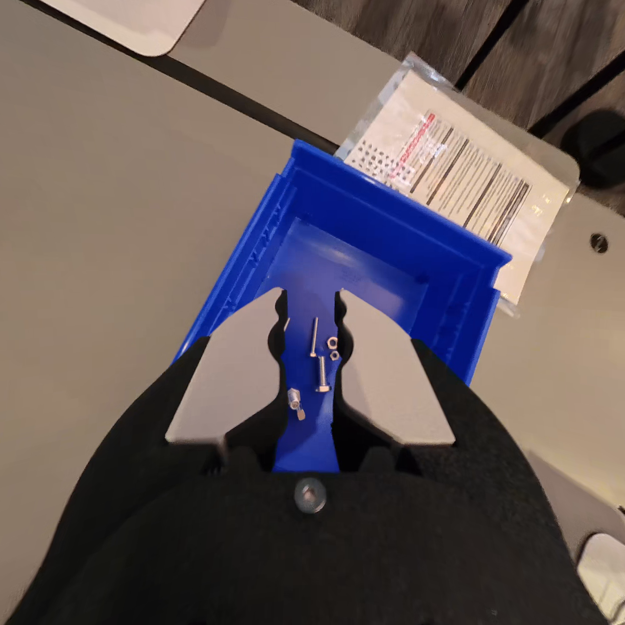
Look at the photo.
Prompt: please estimate depth for the blue bin @ (379, 216)
I need it in cm. Return JSON.
Response: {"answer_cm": 25}

Prompt: Is the point at (170, 347) nearer to the camera than the point at (430, 386), or the other way round? Return JSON.
Response: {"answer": "point at (430, 386)"}

Prompt: how far away is the point at (297, 434) from the camera in this shot
I need it in cm. Return JSON.
Response: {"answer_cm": 28}

Prompt: Which is farther out, the point at (603, 162) or the point at (566, 325)? Return JSON.
Response: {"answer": "point at (603, 162)"}

Prompt: How far away from the viewer does the point at (479, 361) sit (cm)? Return JSON.
Response: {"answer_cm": 35}

Prompt: If I'm looking through this camera, how far away is the point at (39, 46) (cm)? Return JSON.
Response: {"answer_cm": 29}

Prompt: Now find how far the point at (297, 434) is from the blue bin @ (379, 216). I need it in cm. Return JSON.
Response: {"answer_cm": 24}

